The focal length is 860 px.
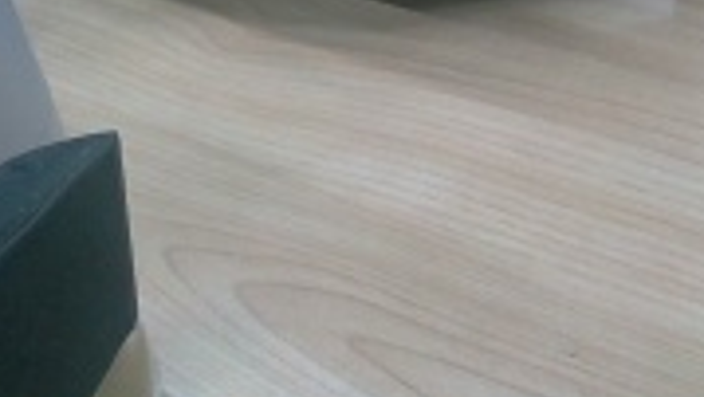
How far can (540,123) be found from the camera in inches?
12.20

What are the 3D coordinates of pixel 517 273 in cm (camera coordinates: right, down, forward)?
(5.1, 2.2, 26.0)

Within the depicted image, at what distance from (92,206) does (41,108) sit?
0.08 meters

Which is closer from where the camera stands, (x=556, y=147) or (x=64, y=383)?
(x=64, y=383)

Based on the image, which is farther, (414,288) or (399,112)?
(399,112)

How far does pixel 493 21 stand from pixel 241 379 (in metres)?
0.20

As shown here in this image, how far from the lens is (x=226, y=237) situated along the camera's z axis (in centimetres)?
28.6

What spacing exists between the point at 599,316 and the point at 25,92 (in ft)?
0.54

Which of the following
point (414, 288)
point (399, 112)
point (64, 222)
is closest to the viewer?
point (64, 222)

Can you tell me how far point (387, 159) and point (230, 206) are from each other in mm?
57

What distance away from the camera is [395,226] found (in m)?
0.28

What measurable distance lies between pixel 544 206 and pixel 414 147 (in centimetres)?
5.4

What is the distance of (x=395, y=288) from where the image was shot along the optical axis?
0.26 m

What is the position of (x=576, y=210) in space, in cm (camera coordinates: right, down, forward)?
(7.3, 0.4, 27.6)

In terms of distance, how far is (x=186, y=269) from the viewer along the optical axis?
27.7 centimetres

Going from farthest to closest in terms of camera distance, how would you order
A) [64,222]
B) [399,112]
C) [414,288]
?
[399,112] > [414,288] > [64,222]

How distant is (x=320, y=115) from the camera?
329 millimetres

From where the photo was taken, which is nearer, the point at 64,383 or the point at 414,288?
the point at 64,383

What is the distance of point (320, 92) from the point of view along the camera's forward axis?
34.0cm

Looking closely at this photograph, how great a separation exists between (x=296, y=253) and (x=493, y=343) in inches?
2.77

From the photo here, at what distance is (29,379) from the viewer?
0.263 feet

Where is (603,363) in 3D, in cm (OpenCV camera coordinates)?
(6.9, 4.5, 23.3)

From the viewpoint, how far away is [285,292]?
26.6cm
